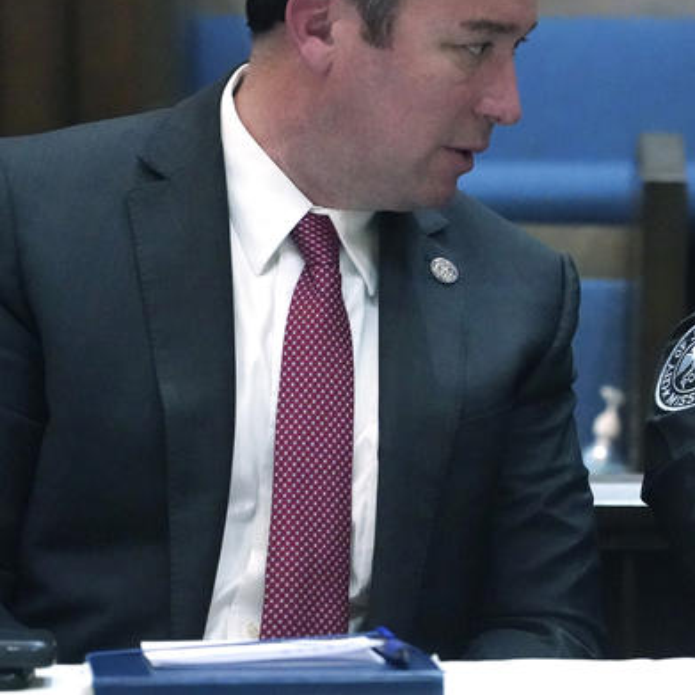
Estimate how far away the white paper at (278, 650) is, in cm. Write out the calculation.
Endpoints: (141, 651), (382, 647)
True size ~ 14.7 cm
Apparent size = sqrt((382 - 141)**2 + (651 - 647)**2) = 241 px
Focal length ~ 5660 px
Depth = focal length * true size / apparent size = 5660 * 14.7 / 241 = 345.2 cm
